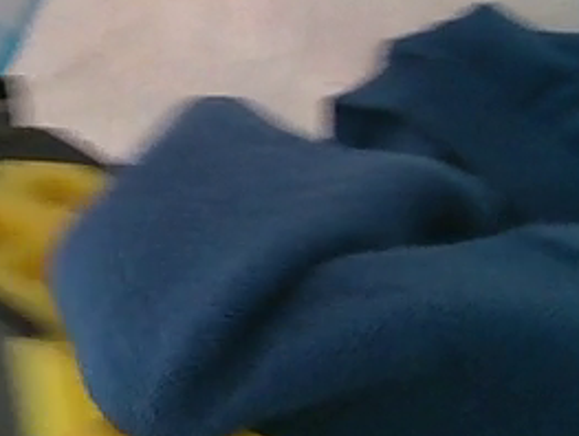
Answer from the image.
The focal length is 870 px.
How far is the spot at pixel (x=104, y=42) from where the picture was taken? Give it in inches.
It's 22.2 in away.

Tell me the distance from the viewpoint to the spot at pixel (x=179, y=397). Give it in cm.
Maybe 8.3 cm.

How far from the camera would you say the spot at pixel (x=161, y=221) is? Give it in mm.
109 mm or so.

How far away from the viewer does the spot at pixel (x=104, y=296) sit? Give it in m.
It's 0.097 m away.

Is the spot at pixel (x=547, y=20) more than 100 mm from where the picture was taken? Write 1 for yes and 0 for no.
1

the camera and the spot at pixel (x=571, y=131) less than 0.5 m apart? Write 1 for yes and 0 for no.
1

